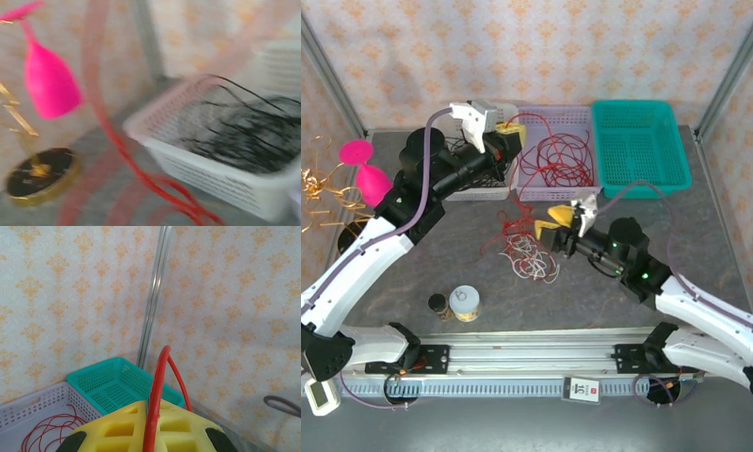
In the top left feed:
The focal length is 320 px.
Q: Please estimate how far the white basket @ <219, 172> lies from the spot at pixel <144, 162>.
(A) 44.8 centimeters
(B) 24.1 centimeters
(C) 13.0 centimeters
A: B
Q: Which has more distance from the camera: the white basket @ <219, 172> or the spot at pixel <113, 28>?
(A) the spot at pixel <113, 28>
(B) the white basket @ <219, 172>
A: A
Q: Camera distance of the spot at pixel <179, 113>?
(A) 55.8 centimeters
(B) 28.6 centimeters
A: A
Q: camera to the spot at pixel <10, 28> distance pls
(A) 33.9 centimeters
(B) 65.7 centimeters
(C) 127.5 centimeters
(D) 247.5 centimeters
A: B
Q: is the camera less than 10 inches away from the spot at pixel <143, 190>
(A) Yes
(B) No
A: B
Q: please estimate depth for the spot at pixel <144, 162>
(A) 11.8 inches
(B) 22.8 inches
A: B
